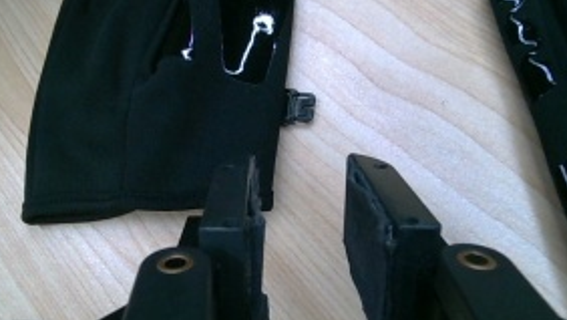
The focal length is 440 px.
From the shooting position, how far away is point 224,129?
0.153 metres

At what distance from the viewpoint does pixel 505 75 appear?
0.538 feet

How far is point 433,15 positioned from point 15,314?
19.1 cm

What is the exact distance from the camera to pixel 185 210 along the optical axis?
15.6 cm

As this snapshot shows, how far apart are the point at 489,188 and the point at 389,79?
52 millimetres

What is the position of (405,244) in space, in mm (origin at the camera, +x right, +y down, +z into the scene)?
(20, 14, 73)

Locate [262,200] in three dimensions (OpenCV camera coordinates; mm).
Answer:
(-7, 14, 150)

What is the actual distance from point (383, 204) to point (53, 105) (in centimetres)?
13.4

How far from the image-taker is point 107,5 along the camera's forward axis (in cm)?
17.5

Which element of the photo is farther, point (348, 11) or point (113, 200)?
point (348, 11)

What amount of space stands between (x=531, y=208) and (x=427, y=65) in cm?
6.2

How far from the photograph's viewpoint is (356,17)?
0.578ft

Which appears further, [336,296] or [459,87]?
[459,87]

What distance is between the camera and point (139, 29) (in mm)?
165

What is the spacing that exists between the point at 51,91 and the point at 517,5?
17.5 cm

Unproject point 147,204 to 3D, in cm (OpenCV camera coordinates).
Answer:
(-4.6, 1.5, 14.6)

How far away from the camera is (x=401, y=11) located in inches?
6.92

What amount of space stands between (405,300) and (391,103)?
0.100m

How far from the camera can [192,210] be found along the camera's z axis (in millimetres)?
156

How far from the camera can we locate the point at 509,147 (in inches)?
6.12

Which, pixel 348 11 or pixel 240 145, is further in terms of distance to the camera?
pixel 348 11
